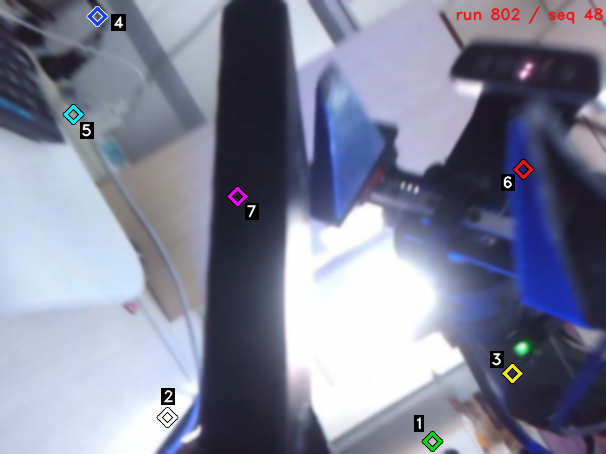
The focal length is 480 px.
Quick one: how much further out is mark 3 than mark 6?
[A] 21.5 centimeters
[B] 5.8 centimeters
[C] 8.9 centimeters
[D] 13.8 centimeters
[D] 13.8 centimeters
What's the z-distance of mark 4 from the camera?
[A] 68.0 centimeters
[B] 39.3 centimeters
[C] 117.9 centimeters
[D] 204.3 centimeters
[A] 68.0 centimeters
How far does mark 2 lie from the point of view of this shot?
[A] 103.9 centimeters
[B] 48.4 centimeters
[B] 48.4 centimeters
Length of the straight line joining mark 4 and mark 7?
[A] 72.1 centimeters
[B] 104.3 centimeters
[A] 72.1 centimeters
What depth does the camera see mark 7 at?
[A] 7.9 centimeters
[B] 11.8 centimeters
[A] 7.9 centimeters
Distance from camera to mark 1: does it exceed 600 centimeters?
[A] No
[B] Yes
[A] No
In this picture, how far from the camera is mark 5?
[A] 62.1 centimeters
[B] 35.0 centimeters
[A] 62.1 centimeters
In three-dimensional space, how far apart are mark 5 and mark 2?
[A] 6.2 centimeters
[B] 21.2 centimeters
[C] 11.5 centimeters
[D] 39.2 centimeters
[D] 39.2 centimeters
